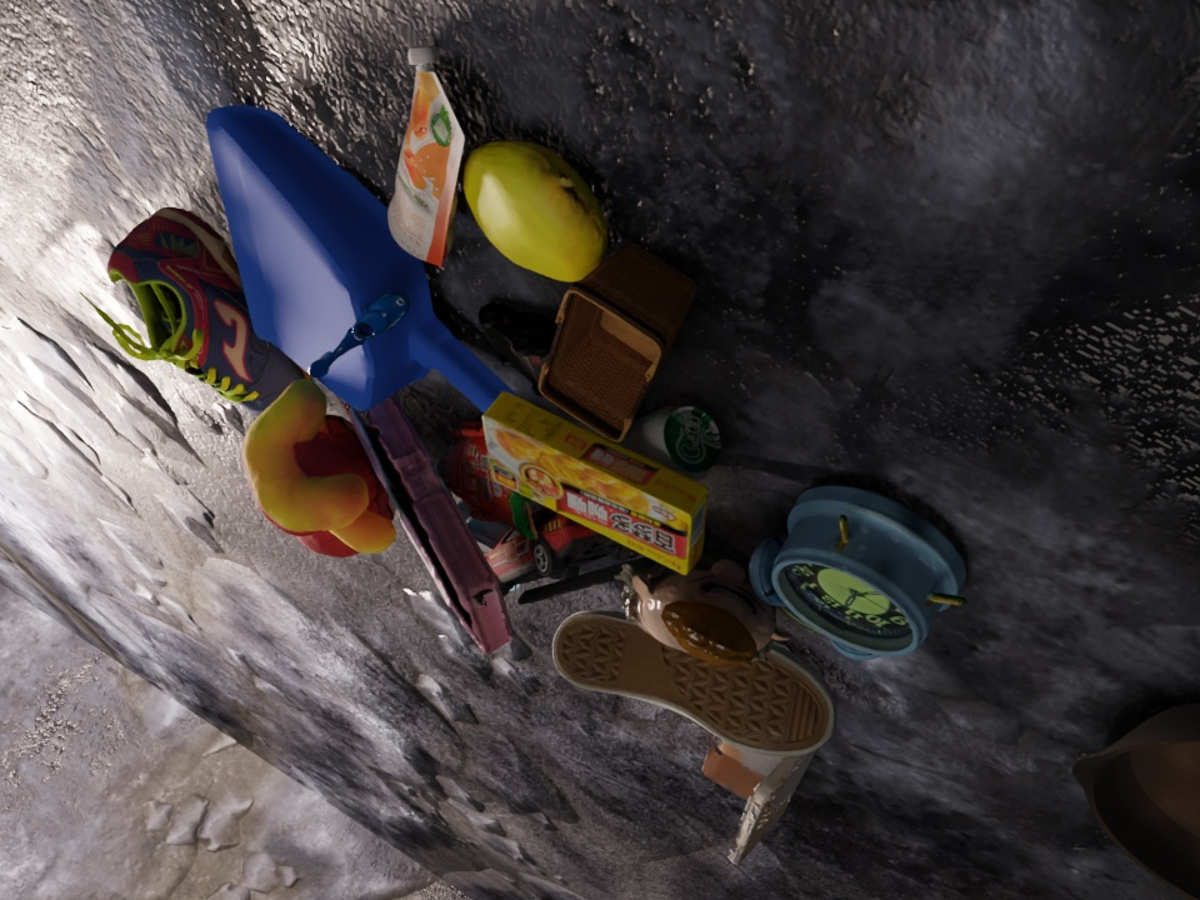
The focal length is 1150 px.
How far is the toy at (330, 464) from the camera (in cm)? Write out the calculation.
Endpoints: (294, 380), (379, 553)
Actual size ≈ 16.1 cm
Apparent size = √((379 − 294)² + (553 − 380)²) = 193 px
Depth = focal length × actual size ÷ apparent size = 1150 × 16.1 ÷ 193 = 95.9 cm
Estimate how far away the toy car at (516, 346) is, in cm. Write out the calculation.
Endpoints: (478, 314), (554, 339)
Actual size ≈ 5.2 cm
Apparent size = √((554 − 478)² + (339 − 314)²) = 80 px
Depth = focal length × actual size ÷ apparent size = 1150 × 5.2 ÷ 80 = 74.8 cm
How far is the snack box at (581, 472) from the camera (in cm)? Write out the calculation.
Endpoints: (482, 428), (704, 535)
Actual size ≈ 15.8 cm
Apparent size = √((704 − 482)² + (535 − 428)²) = 246 px
Depth = focal length × actual size ÷ apparent size = 1150 × 15.8 ÷ 246 = 73.9 cm
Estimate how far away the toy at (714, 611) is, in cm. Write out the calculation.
Endpoints: (633, 621), (770, 607)
Actual size ≈ 9.7 cm
Apparent size = √((770 − 633)² + (621 − 607)²) = 138 px
Depth = focal length × actual size ÷ apparent size = 1150 × 9.7 ÷ 138 = 80.8 cm
